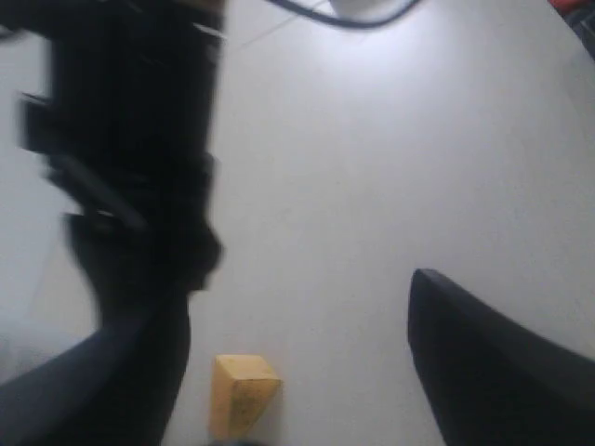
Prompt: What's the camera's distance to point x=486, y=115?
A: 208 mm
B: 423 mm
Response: B

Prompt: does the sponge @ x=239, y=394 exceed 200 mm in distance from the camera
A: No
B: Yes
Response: B

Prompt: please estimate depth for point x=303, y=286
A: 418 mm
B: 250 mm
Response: A

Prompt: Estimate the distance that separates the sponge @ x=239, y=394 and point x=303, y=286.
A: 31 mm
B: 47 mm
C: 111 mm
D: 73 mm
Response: C

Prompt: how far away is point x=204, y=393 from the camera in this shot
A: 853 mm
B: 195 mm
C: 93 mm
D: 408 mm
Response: D

